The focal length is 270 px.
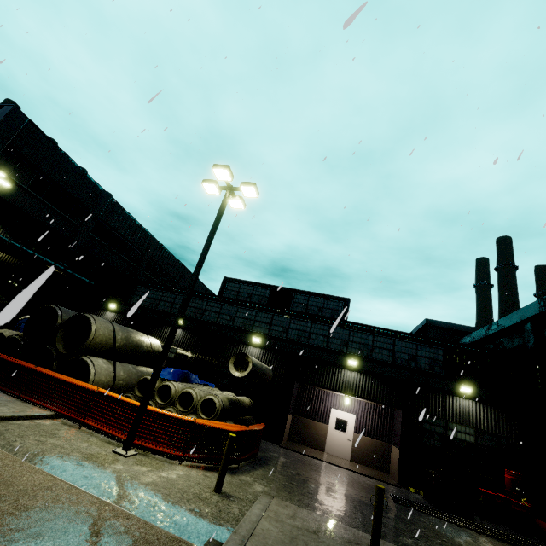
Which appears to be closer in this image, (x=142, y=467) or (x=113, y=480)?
(x=113, y=480)

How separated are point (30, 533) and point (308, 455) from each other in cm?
1301

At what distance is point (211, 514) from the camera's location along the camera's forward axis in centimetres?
591

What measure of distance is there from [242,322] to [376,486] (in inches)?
526

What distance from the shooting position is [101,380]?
11.8 m

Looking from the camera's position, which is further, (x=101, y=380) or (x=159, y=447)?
(x=101, y=380)

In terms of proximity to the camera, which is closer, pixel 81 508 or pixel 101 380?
pixel 81 508

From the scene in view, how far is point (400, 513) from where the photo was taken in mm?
9562

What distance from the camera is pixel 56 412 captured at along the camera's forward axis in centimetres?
920

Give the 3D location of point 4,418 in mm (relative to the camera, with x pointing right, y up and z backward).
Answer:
(-7648, -4146, -7781)

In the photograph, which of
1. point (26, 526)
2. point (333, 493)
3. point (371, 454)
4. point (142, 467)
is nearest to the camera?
point (26, 526)

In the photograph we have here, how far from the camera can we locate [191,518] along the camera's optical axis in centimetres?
557

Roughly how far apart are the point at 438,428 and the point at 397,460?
276cm

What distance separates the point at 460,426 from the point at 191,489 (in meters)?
14.2

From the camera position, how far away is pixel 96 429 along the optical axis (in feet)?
28.6

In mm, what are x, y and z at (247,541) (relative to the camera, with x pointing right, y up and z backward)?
(-465, -4956, -5043)

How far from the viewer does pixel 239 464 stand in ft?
31.4

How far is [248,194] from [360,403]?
47.2 ft

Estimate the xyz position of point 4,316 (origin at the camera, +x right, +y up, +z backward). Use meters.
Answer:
(-0.72, -0.12, -0.73)

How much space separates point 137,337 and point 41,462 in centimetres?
938

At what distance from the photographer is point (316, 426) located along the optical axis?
56.0ft

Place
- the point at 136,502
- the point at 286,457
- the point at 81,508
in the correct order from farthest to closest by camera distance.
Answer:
the point at 286,457 → the point at 136,502 → the point at 81,508

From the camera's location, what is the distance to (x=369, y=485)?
39.6ft
